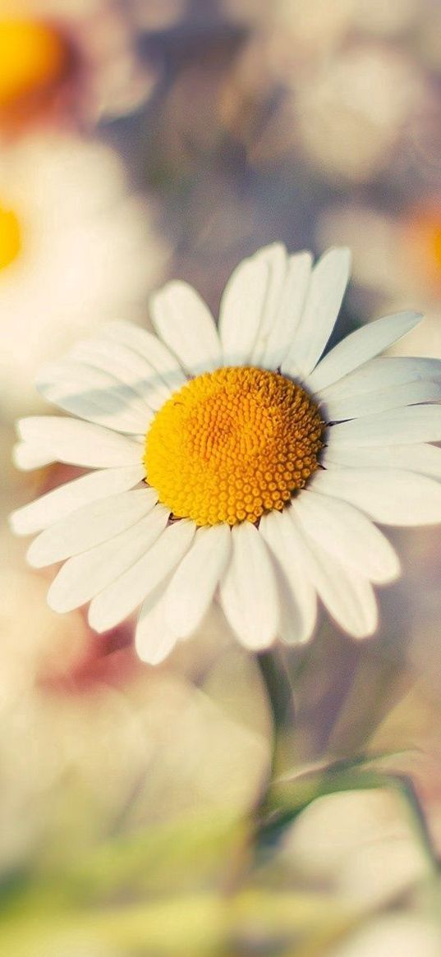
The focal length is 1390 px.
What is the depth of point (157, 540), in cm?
12.0
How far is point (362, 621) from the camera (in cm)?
11.2
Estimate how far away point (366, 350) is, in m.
0.125
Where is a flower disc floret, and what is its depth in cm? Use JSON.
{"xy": [232, 445], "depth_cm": 12.0}
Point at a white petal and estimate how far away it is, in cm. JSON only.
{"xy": [73, 498], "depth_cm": 12.7}
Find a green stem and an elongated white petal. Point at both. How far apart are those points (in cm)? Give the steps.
Green stem: at (278, 711), depth ≈ 12.6 cm
Elongated white petal: at (290, 578), depth ≈ 11.4 cm
Offset in the image plane ≈ 1.3 cm
Depth offset = 12.6 − 11.4 = 1.2 cm
Distance = √(offset in the image plane² + depth offset²) = √(1.3² + 1.2²) = 1.8 cm
